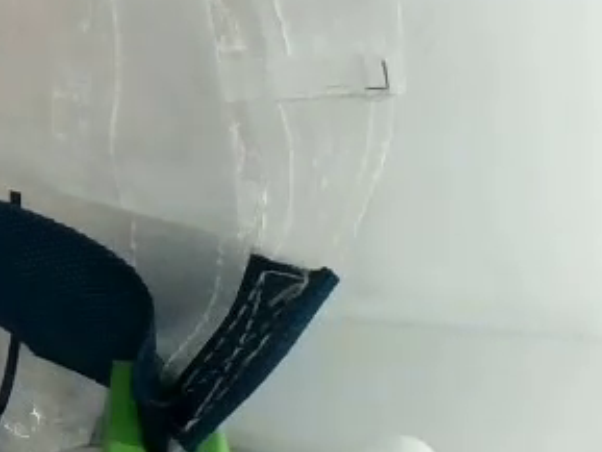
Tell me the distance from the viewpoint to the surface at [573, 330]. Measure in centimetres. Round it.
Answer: 104 cm.
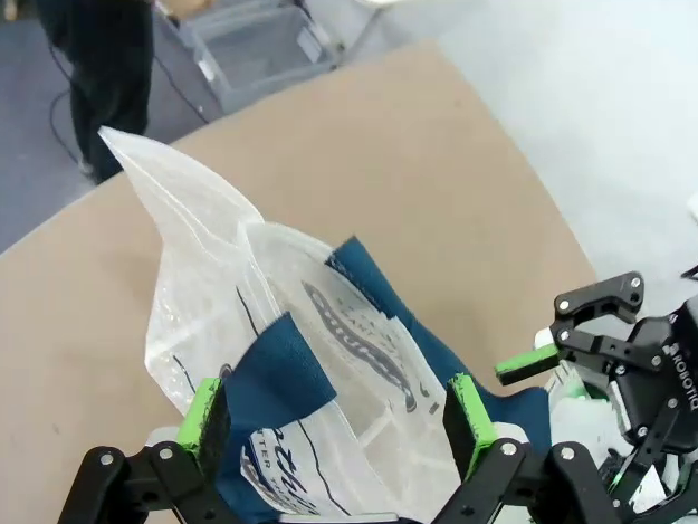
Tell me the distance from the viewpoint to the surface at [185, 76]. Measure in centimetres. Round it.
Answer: 133 cm.
